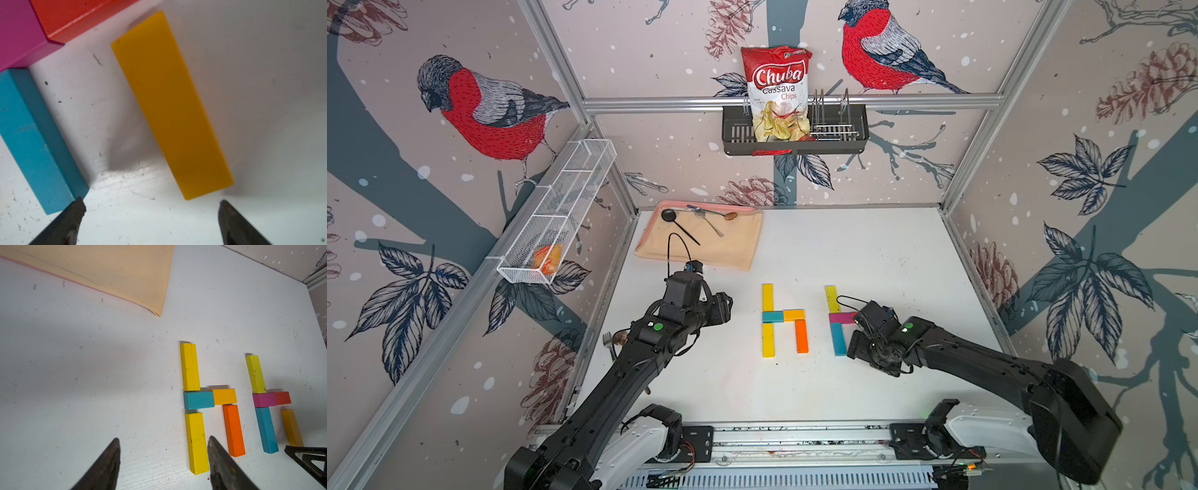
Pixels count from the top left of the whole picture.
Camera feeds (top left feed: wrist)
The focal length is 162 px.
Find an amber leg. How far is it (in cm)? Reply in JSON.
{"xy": [170, 103], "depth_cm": 8.1}
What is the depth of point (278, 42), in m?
0.079
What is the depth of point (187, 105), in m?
0.080
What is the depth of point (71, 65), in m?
0.099
